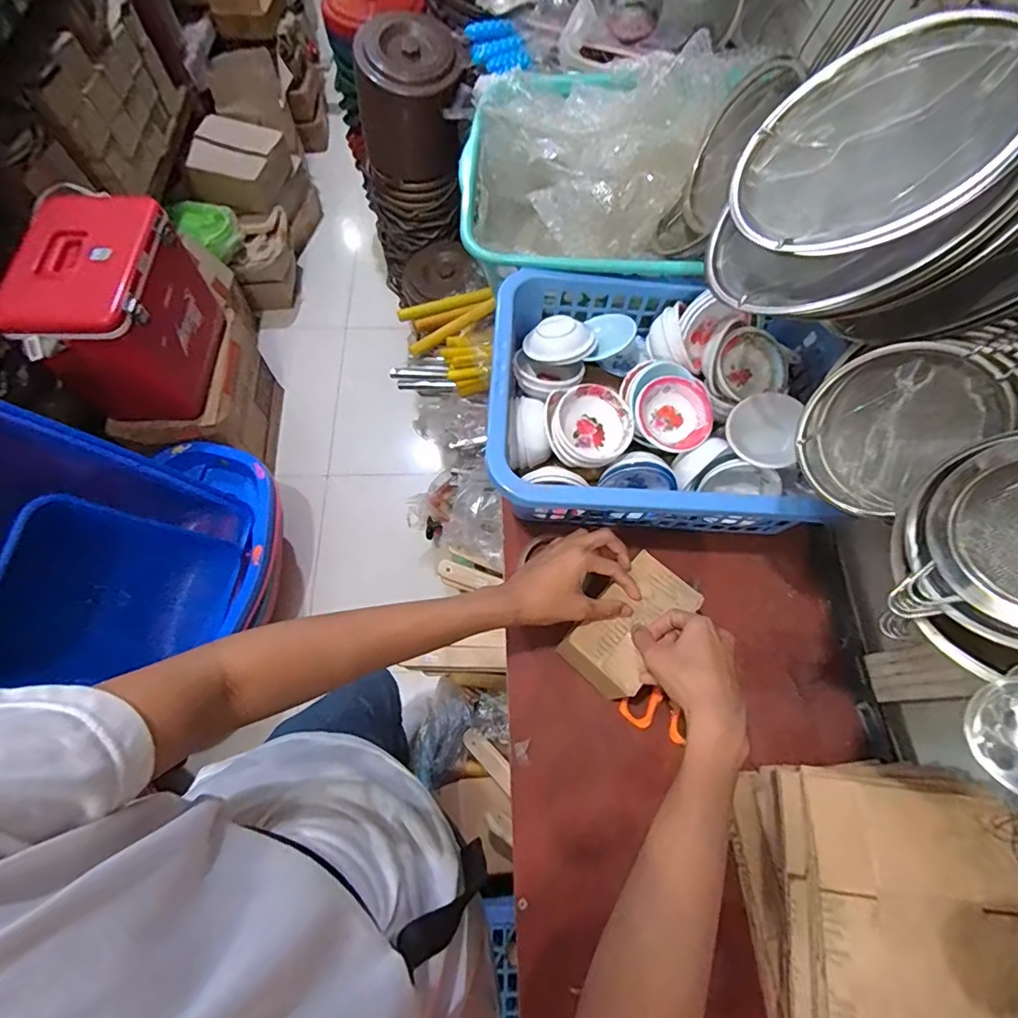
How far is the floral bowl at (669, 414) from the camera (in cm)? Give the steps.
Opposite edges: (634, 415), (713, 415)
True span ≈ 9.2 cm
Span in the image = 713 - 634 = 79 px
Focal length ≈ 510 px
Depth = focal length · true span / span in the image = 510 · 9.2 / 79 = 59.4 cm
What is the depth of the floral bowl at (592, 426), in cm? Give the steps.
Opposite edges: (592, 383), (592, 469)
True span ≈ 9.9 cm
Span in the image = 469 - 383 = 86 px
Depth = focal length · true span / span in the image = 510 · 9.9 / 86 = 58.7 cm
